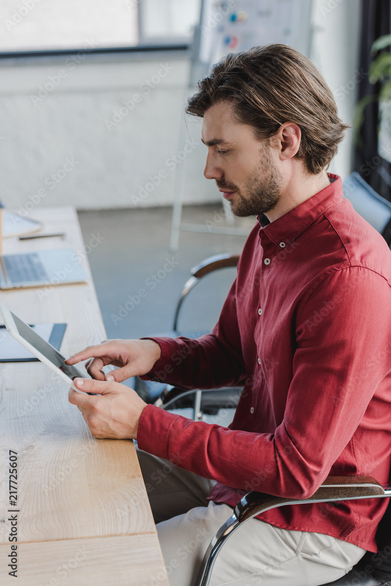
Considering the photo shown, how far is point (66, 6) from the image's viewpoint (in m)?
4.35

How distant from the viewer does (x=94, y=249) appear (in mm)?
3979

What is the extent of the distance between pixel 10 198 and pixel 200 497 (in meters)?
3.81

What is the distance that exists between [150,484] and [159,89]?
3.84m

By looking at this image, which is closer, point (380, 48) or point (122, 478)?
point (122, 478)

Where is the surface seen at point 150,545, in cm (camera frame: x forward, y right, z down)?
(73, -6, 33)

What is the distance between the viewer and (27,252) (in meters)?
1.83

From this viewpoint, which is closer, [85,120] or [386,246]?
[386,246]

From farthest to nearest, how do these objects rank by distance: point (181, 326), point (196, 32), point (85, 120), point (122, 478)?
1. point (85, 120)
2. point (196, 32)
3. point (181, 326)
4. point (122, 478)

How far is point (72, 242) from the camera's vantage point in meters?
1.93

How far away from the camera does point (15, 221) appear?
2111mm

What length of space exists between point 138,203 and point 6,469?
13.3 feet

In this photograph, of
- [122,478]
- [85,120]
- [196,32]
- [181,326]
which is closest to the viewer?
[122,478]

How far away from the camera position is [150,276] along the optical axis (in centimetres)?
355

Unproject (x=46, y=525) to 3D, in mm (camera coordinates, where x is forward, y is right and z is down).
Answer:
(758, -205, 320)

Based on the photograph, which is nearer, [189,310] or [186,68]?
[189,310]

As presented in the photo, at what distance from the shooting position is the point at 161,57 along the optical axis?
14.4 feet

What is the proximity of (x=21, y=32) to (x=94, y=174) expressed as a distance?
1209 millimetres

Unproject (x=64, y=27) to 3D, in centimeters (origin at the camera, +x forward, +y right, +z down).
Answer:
(437, -104, -210)

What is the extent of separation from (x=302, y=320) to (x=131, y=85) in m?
3.93

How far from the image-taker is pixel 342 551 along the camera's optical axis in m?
0.97

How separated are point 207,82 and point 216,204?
3815 millimetres

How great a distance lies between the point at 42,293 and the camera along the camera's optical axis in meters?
1.54
